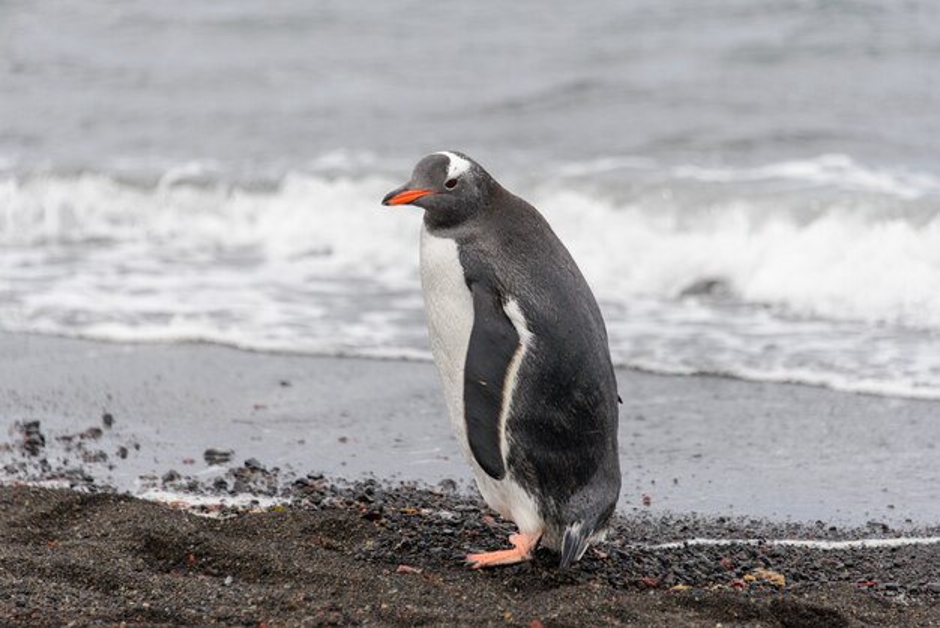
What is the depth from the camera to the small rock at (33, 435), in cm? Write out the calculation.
Opposite edges: (34, 419), (34, 455)
Actual size across the view ≈ 14.5 cm
Apparent size = 455 - 419 = 36 px
Focal length ≈ 2900 px
Depth = focal length · actual size / apparent size = 2900 · 14.5 / 36 = 1168.1 cm
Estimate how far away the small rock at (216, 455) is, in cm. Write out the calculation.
Opposite edges: (203, 456), (233, 456)
Actual size across the view ≈ 12.1 cm
Apparent size = 233 - 203 = 30 px
Depth = focal length · actual size / apparent size = 2900 · 12.1 / 30 = 1169.7 cm
